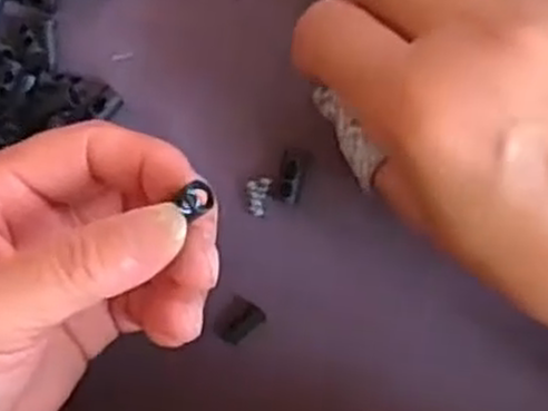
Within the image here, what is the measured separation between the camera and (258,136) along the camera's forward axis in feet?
0.998

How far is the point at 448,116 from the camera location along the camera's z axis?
0.218 metres

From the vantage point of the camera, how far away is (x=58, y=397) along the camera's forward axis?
0.885ft

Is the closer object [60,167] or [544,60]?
[544,60]

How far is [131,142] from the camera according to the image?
0.788ft

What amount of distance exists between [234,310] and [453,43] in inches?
5.25

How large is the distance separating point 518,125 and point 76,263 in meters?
0.115

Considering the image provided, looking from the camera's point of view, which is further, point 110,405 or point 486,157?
point 110,405

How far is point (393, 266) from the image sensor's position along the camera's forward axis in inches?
11.57

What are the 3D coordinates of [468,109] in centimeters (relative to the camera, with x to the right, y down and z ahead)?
(4.7, -2.3, 21.7)

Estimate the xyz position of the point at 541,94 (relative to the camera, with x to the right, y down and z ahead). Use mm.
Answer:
(64, -27, 219)

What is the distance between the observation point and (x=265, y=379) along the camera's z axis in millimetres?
312

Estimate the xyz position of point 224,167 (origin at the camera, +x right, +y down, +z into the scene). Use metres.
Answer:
(-0.018, -0.013, 0.307)

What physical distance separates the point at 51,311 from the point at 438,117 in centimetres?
10.9

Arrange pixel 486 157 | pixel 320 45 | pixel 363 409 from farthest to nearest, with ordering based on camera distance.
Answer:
pixel 363 409, pixel 320 45, pixel 486 157

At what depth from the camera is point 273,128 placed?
30.3 centimetres

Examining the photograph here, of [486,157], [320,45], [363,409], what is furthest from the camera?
[363,409]

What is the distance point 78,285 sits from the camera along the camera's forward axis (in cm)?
22.0

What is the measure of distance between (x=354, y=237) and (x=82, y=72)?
112mm

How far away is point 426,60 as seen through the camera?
0.723ft

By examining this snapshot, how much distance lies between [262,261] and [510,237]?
0.107m

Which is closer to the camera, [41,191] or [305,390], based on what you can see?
[41,191]

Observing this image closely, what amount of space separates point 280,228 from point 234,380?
0.059 meters
